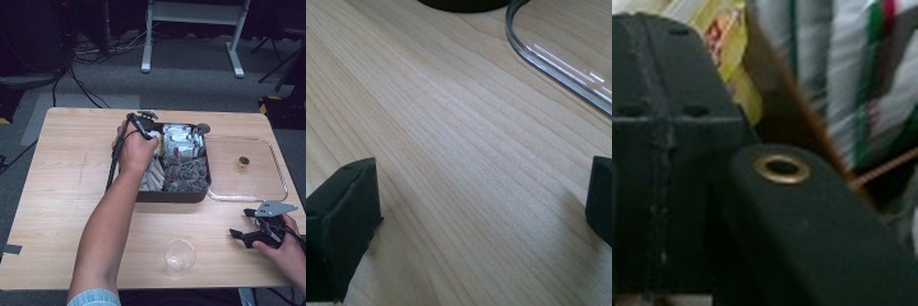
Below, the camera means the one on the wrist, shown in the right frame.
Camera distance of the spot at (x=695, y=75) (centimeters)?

about 10.2cm

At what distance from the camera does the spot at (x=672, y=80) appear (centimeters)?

about 9.9cm

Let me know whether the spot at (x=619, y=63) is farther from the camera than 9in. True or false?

false

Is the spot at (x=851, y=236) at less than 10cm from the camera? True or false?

true

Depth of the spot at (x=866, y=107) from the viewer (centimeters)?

about 17.5cm

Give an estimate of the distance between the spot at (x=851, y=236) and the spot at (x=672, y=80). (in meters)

about 0.040m

